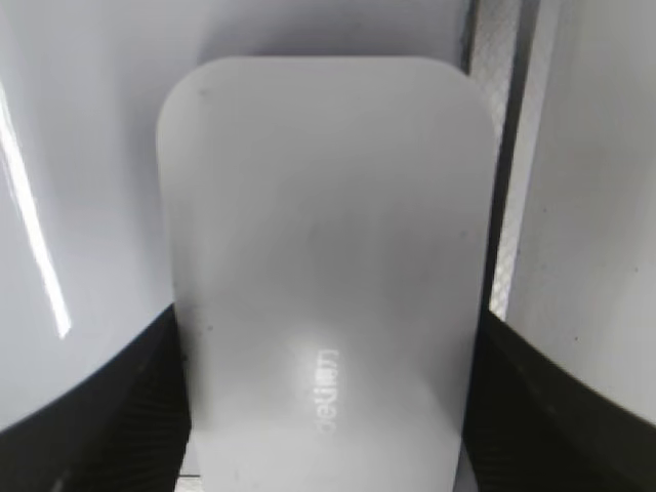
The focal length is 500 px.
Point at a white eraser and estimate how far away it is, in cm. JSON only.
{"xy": [323, 226], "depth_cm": 9.4}
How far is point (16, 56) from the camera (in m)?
0.119
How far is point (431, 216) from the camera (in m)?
0.094
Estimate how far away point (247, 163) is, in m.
0.092
